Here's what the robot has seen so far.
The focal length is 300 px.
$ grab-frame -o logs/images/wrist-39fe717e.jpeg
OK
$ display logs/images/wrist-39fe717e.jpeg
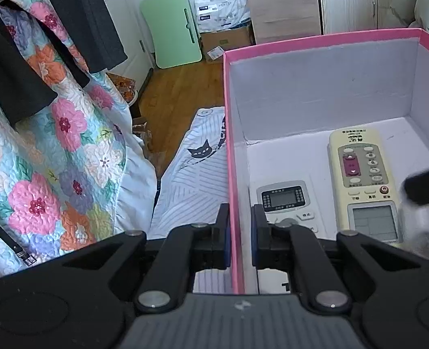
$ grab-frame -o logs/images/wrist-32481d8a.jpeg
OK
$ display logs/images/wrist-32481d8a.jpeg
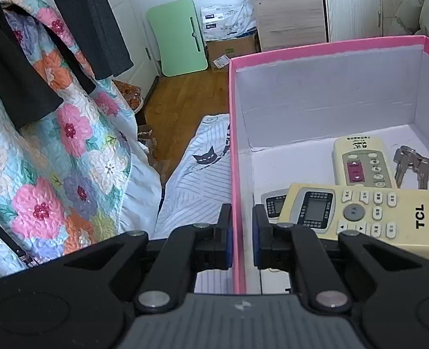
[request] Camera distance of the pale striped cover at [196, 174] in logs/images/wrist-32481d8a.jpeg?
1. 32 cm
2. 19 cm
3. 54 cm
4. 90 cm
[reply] 1. 32 cm
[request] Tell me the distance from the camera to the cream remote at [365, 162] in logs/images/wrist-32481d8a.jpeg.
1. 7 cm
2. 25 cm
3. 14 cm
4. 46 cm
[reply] 2. 25 cm
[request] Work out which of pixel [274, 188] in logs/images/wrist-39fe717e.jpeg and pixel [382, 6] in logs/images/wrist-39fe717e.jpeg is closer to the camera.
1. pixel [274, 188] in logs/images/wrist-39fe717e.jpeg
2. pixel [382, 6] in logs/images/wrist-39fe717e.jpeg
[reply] 1. pixel [274, 188] in logs/images/wrist-39fe717e.jpeg
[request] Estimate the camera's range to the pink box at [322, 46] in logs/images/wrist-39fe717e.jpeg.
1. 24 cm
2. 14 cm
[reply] 1. 24 cm
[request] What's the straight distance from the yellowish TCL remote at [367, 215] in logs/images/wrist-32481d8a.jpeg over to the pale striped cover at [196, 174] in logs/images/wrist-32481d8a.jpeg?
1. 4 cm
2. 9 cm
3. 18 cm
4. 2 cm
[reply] 3. 18 cm
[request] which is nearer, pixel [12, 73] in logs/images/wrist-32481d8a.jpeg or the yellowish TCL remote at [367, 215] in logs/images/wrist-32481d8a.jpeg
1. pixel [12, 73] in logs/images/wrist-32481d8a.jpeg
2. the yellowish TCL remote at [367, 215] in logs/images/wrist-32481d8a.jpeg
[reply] 2. the yellowish TCL remote at [367, 215] in logs/images/wrist-32481d8a.jpeg
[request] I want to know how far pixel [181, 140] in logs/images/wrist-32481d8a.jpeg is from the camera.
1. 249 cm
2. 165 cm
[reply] 2. 165 cm
